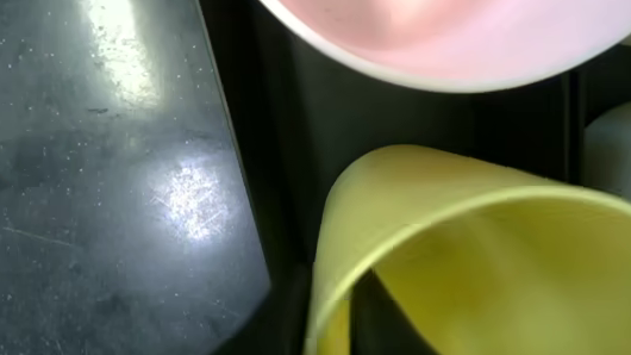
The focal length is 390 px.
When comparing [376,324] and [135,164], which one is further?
[135,164]

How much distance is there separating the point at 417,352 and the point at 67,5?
14.4 cm

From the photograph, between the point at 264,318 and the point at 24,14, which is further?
the point at 24,14

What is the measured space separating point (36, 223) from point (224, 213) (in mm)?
70

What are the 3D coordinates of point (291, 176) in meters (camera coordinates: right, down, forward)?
(-0.009, 0.000, 0.140)

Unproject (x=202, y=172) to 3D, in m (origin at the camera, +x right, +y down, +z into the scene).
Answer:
(-0.042, -0.002, 0.144)

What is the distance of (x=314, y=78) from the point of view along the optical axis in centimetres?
13.3

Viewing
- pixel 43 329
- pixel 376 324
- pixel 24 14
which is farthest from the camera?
pixel 43 329

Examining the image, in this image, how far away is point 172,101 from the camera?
5.37 inches

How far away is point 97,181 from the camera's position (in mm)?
141

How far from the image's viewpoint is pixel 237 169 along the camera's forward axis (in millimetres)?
145

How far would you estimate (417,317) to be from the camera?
130 millimetres

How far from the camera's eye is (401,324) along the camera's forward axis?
0.07 metres

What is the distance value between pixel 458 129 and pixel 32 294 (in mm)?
177

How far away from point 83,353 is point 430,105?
0.560 feet

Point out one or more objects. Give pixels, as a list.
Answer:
- yellow cup [495, 280]
- pinkish-white cup [472, 17]

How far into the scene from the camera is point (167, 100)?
136mm

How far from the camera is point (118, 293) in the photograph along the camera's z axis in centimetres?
15.3
